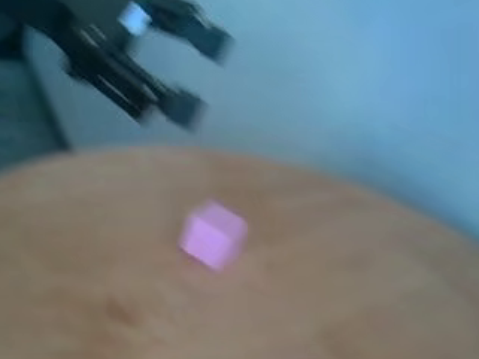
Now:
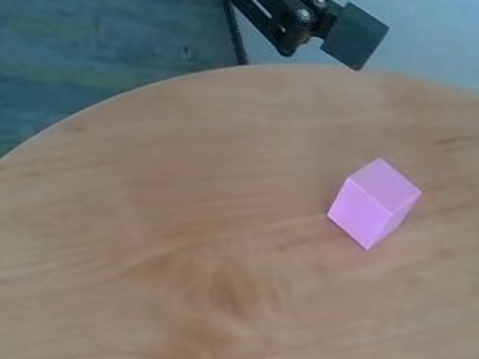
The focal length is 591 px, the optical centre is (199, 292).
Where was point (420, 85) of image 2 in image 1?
[233, 155]
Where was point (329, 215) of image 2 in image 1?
[182, 246]
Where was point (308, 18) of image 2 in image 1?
[154, 98]
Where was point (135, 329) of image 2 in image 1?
[48, 341]
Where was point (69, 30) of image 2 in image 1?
out of view
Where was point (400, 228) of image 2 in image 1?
[237, 253]
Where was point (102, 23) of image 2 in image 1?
out of view
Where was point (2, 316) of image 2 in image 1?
out of view
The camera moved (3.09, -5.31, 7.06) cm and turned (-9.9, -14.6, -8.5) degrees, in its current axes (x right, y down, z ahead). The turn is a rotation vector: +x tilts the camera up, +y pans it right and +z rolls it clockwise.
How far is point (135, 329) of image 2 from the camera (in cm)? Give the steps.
Same point in image 1: (48, 341)
Lens distortion: small
Corrected for the turn = (48, 341) rotated by (9.9, 14.6, 8.5) degrees = (203, 227)
Parallax in y = 227 - 329 = -102 px
Pixels from centre = 227 - 292 = -65 px
Depth = (focal length * move down - pixels from centre * move ahead) / parallax = (591 * (-5.31) - (-65) * 7.06) / (-102) = (-3138.21 - (-458.9)) / (-102) = -2679.31 / (-102) = 26.3 cm
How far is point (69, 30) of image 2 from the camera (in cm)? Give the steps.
Same point in image 1: out of view, so can't triangulate
Estimated depth: about 163.1 cm
